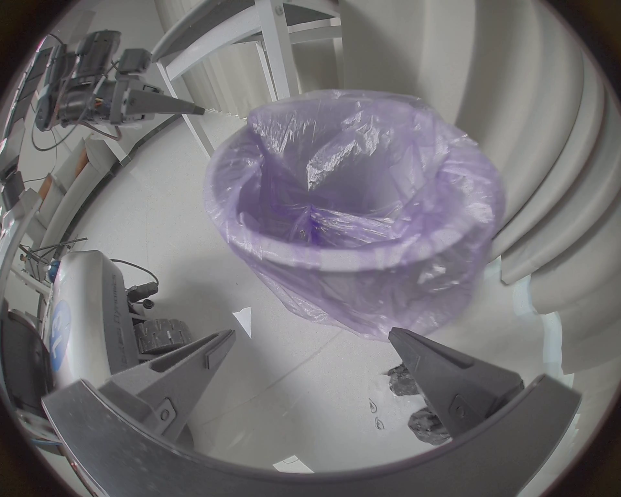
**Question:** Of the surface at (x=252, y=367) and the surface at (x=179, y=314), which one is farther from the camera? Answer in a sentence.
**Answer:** The surface at (x=179, y=314) is the farther one.

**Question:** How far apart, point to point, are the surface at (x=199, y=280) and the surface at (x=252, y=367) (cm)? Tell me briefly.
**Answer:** Straight line: 21.9 centimetres.

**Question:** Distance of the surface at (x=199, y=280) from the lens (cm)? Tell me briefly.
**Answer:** Maybe 33.0 centimetres.

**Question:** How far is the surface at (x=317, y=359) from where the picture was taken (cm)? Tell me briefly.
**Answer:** Around 24.3 centimetres.

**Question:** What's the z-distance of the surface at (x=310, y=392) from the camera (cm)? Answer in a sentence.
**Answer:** The camera is 21.5 centimetres from the surface at (x=310, y=392).

